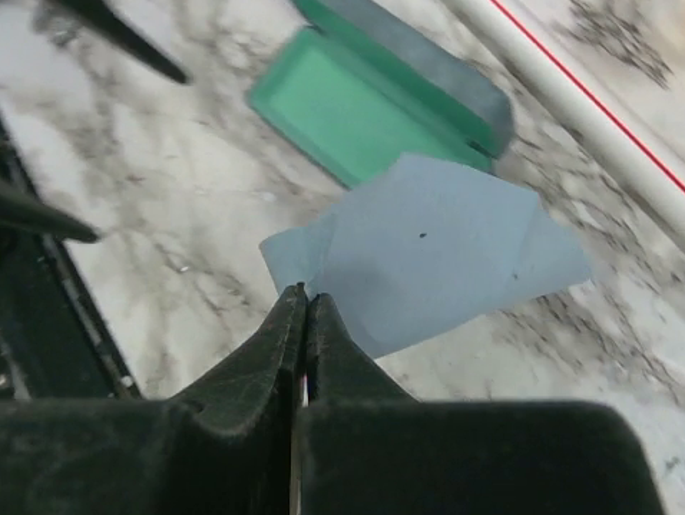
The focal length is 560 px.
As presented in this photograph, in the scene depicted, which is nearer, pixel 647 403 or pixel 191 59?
pixel 647 403

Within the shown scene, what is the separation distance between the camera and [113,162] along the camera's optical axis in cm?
42.0

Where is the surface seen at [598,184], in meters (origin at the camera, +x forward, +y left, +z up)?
(0.313, -0.143, 0.041)

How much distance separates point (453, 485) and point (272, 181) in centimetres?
35.6

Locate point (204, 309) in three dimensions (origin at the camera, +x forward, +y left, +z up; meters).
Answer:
(0.382, 0.094, -0.035)

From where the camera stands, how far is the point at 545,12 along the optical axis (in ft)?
1.087

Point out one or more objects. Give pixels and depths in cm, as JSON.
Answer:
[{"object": "blue cloth", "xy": [439, 248], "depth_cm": 19.3}]

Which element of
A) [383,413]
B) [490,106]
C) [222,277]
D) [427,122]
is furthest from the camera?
[222,277]

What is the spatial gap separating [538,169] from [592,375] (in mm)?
117

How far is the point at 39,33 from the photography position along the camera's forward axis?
18.10 inches

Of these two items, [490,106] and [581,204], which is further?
[581,204]

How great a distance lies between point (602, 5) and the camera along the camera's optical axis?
32.2 centimetres

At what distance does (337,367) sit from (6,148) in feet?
1.552

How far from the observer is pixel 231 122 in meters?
0.392

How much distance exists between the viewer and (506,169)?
1.081ft

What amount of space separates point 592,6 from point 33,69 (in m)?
0.429

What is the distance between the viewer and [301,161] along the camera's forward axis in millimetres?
372

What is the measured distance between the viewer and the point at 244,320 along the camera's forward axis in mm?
372
